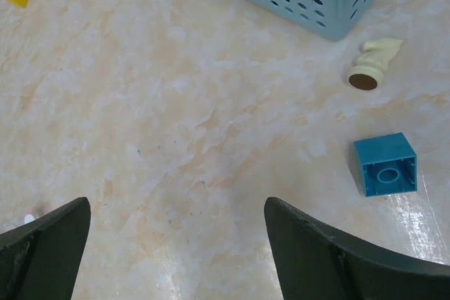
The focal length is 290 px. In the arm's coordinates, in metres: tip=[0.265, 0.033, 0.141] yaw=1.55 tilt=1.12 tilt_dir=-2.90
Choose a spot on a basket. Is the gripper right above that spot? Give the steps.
Basket: pixel (329, 15)
Spot straight below the gripper: (247, 208)
Error right in the picture ≈ 0.079 m
Error up in the picture ≈ 0.135 m
Picture right, in the arm's axes = (cos(yaw), sin(yaw)) = (cos(1.55), sin(1.55)) = (0.021, 1.000)
Picture up, in the arm's axes = (-sin(yaw), cos(yaw)) = (-1.000, 0.021)
Move = error right * picture right + error up * picture up = 0.079 * (0.021, 1.000) + 0.135 * (-1.000, 0.021) = (-0.133, 0.082) m
Target = tip + move = (0.265, 0.033) + (-0.133, 0.082) = (0.132, 0.115) m
Distance to move = sqrt((-0.133)^2 + 0.082^2) = 0.156 m
Lined up (within 0.02 m)? 0.156 >= 0.02, so no
